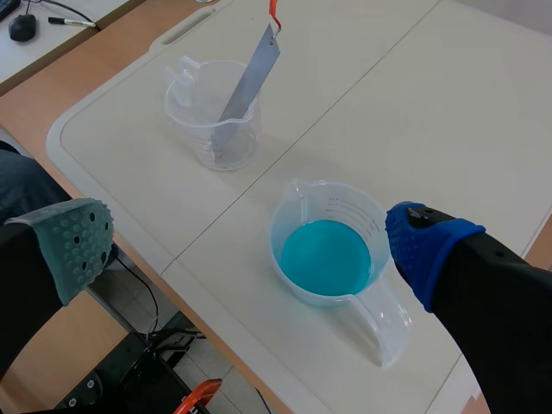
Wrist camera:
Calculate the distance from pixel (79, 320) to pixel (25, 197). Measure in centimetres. 65.6 cm.
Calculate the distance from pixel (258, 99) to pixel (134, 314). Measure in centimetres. 118.2 cm.
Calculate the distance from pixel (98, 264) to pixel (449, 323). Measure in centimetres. 10.3 cm.
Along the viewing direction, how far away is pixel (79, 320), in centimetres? 53.4 cm.
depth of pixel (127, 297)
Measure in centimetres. 128.0 cm.
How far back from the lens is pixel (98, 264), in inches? 4.1 in.
